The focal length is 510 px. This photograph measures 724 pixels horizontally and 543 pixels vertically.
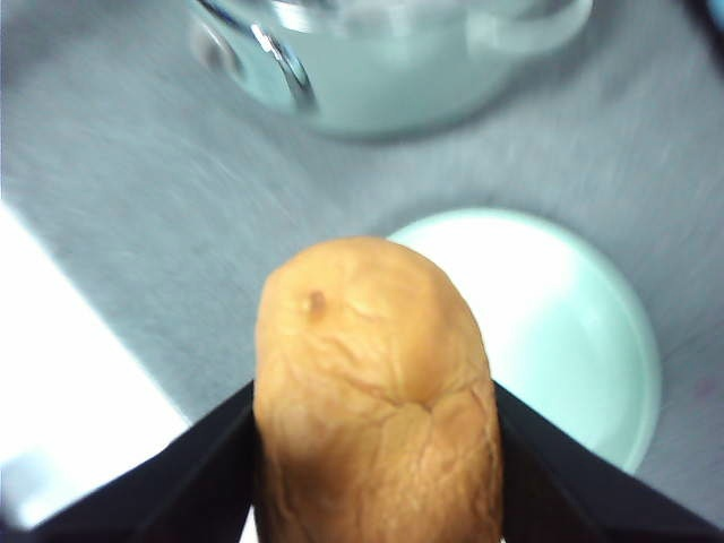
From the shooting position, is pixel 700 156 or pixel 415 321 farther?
pixel 700 156

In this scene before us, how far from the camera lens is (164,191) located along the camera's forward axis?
1.254 ft

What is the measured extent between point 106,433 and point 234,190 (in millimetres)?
188

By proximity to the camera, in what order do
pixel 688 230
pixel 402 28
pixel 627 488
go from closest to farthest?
1. pixel 627 488
2. pixel 402 28
3. pixel 688 230

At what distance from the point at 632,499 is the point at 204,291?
328 millimetres

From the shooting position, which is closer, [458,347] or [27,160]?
[458,347]

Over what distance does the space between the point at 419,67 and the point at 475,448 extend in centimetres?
24.3

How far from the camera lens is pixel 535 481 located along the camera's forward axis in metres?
0.084

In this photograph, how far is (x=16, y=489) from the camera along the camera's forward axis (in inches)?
13.29

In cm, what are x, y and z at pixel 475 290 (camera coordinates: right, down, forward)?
(7.0, 1.4, 34.3)

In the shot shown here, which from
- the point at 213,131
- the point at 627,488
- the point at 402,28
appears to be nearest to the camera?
the point at 627,488

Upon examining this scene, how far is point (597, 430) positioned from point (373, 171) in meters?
0.227

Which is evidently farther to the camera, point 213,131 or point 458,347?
point 213,131

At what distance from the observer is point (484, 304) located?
340 millimetres

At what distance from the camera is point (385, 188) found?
1.218 ft

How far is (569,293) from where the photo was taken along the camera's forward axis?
336mm

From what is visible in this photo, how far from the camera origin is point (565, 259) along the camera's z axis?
1.092 ft

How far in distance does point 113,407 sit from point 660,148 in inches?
16.49

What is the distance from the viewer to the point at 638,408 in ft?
1.015

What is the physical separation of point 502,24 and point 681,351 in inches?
9.15

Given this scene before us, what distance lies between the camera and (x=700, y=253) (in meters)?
0.346

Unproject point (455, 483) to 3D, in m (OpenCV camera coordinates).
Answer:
(0.014, 0.036, 0.086)

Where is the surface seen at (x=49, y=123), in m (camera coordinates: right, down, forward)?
(-0.253, -0.115, 0.403)
